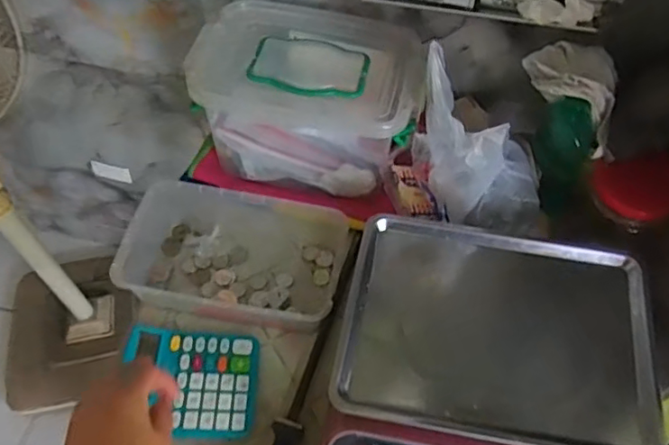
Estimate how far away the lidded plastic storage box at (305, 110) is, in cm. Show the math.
Opposite edges: (187, 91), (424, 91)
Actual span ≈ 32.3 cm
Apparent span = 424 - 187 = 237 px
Focal length ≈ 570 px
Distance = focal length · actual span / apparent span = 570 · 32.3 / 237 = 77.7 cm
